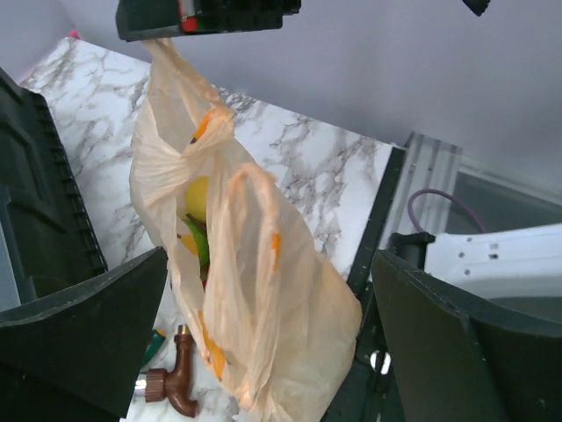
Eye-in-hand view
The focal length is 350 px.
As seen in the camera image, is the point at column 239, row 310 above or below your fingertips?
In the camera image, the point at column 239, row 310 is below the fingertips.

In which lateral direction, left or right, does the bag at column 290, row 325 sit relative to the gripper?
That's right.

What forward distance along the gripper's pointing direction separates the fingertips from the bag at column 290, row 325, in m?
0.045 m forward.

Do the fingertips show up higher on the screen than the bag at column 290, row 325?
Yes.

